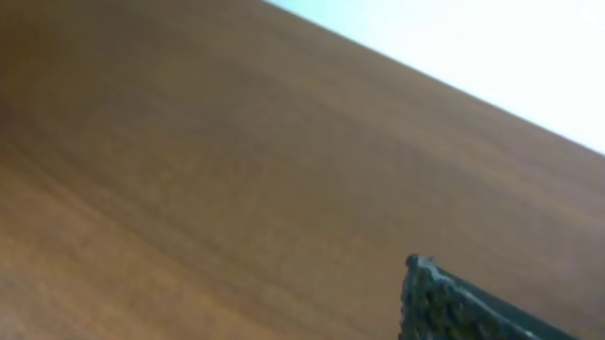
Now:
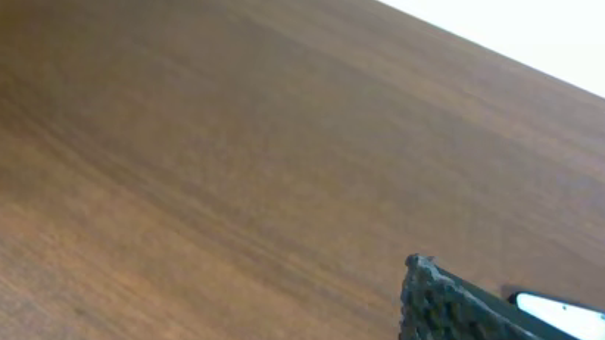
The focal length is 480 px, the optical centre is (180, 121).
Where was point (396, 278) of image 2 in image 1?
[367, 310]
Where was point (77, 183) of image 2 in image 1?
[67, 217]
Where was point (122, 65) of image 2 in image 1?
[111, 102]
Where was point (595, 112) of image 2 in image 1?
[553, 150]
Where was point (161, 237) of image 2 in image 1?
[146, 270]
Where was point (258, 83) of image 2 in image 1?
[239, 120]
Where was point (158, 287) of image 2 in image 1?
[142, 318]
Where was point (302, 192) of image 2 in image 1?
[280, 226]
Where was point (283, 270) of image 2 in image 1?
[261, 301]
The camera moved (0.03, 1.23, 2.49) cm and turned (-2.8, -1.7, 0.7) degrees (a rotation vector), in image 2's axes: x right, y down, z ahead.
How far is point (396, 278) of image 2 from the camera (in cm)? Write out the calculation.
Same point in image 1: (367, 310)
Lens distortion: small
With the camera's turn undone = (367, 310) rotated by (2.8, 1.7, -0.7) degrees = (382, 283)
Shift in x = 382 - 396 = -14 px
Pixels from centre = 382 - 180 = 202 px
Depth = (focal length · move right - pixels from centre · move ahead) / shift = (480 · 0.03 - 202 · 2.49) / (-14) = (14.4 - 502.98) / (-14) = -488.58 / (-14) = 34.9 cm
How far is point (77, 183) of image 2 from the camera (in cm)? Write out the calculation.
Same point in image 1: (67, 217)
Lens distortion: small
With the camera's turn undone = (67, 217) rotated by (2.8, 1.7, -0.7) degrees = (84, 194)
Shift in y = 194 - 183 = 11 px
Pixels from centre = 194 - 121 = 73 px
Depth = (focal length · move down - pixels from centre · move ahead) / shift = (480 · 1.23 - 73 · 2.49) / 11 = (590.4 - 181.77) / 11 = 408.63 / 11 = 37.1 cm
